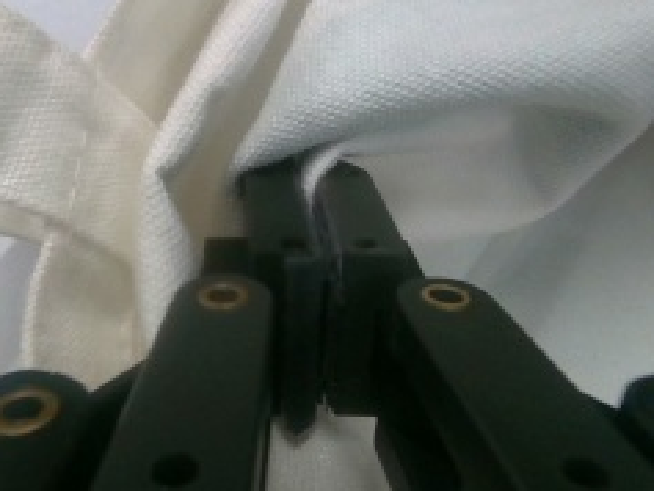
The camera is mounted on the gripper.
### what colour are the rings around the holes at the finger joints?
brassy gold

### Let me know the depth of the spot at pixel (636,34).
4.2 in

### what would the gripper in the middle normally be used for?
grabbing and holding things

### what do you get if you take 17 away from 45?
45 minus 17 is 28.

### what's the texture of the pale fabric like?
it has a coarse woven texture with lots of tiny bumps.

